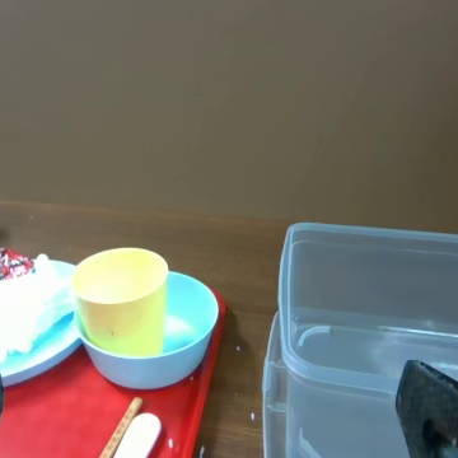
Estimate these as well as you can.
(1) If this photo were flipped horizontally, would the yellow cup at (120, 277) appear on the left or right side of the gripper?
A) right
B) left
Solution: A)
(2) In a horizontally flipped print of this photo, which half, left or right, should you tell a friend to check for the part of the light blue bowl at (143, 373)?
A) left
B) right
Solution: B)
